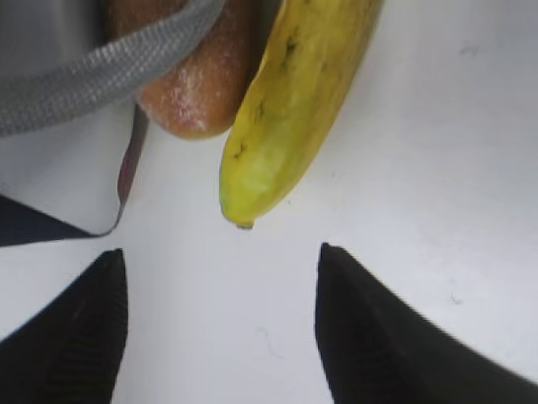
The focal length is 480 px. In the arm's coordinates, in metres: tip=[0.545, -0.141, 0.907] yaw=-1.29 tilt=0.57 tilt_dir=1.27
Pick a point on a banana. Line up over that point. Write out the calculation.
Banana: pixel (301, 91)
Spot straight below the gripper: (333, 207)
Error right in the image: about -0.004 m
Error up in the image: about 0.051 m
Image right, in the arm's axes = (cos(yaw), sin(yaw)) = (cos(-1.29), sin(-1.29)) = (0.277, -0.961)
Image up, in the arm's axes = (-sin(yaw), cos(yaw)) = (0.961, 0.277)
Move = error right * image right + error up * image up = -0.004 * (0.277, -0.961) + 0.051 * (0.961, 0.277) = (0.048, 0.018) m
New position = tip + move = (0.545, -0.141) + (0.048, 0.018) = (0.593, -0.123) m
Distance to move = sqrt(0.048^2 + 0.018^2) = 0.051 m
Lined up already (within 0.02 m)? 0.051 >= 0.02, so no
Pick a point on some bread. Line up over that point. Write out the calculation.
Bread: pixel (188, 71)
Spot straight below the gripper: (333, 207)
Error right in the image: about -0.049 m
Error up in the image: about 0.060 m
Image right, in the arm's axes = (cos(yaw), sin(yaw)) = (cos(-1.29), sin(-1.29)) = (0.277, -0.961)
Image up, in the arm's axes = (-sin(yaw), cos(yaw)) = (0.961, 0.277)
Move = error right * image right + error up * image up = -0.049 * (0.277, -0.961) + 0.060 * (0.961, 0.277) = (0.044, 0.064) m
New position = tip + move = (0.545, -0.141) + (0.044, 0.064) = (0.589, -0.077) m
Distance to move = sqrt(0.044^2 + 0.064^2) = 0.078 m
Lined up already (within 0.02 m)? 0.078 >= 0.02, so no
